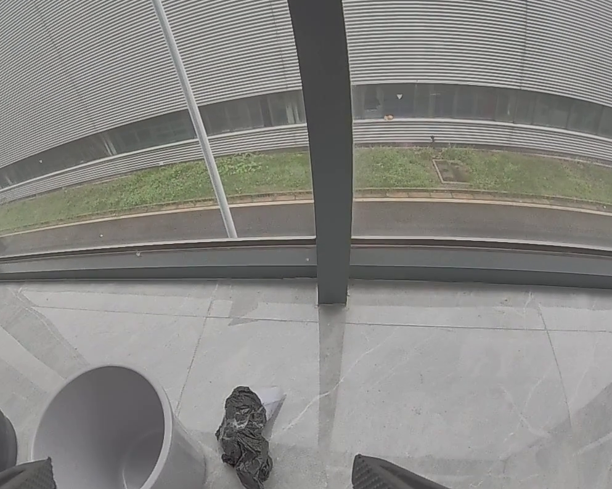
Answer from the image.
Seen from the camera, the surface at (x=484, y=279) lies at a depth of seventy-six centimetres.
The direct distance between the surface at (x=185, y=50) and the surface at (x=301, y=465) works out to seventy-nine centimetres.
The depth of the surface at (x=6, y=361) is sixty-one centimetres.
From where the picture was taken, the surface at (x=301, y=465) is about forty-eight centimetres away.
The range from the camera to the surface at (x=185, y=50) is fifty-five centimetres.
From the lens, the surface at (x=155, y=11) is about forty-nine centimetres away.
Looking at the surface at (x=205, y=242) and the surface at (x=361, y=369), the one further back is the surface at (x=205, y=242).
